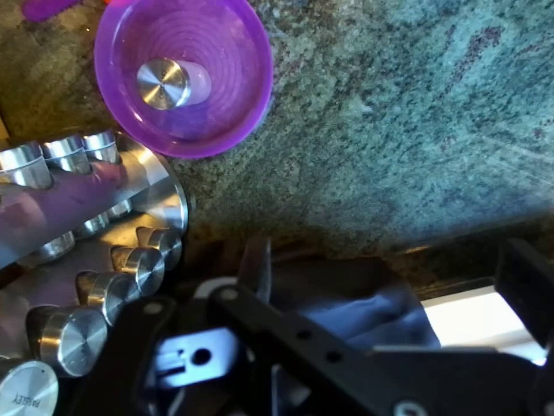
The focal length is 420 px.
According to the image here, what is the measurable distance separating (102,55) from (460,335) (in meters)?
0.468

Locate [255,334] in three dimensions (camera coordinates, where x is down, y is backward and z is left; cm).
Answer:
(2.8, -9.5, 0.5)

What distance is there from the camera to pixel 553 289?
0.398 ft

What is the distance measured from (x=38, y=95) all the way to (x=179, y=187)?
189 mm

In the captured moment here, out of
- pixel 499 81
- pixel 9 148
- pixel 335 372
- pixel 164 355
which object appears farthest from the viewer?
pixel 499 81

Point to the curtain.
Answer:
(374, 315)

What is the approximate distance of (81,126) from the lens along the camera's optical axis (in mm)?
487

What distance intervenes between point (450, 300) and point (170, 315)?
0.382 metres

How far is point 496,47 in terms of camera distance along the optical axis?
422 millimetres

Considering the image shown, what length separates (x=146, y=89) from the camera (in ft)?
1.233

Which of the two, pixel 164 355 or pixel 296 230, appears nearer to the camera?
pixel 164 355

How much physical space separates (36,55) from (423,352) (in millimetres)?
519

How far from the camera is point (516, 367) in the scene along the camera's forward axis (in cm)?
8.8

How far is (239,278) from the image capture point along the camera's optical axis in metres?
0.129

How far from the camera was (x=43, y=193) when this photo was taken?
310mm

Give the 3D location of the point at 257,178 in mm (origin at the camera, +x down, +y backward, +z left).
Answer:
(-34, -490, 22)

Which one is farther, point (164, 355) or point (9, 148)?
point (9, 148)

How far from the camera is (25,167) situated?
30.2 cm
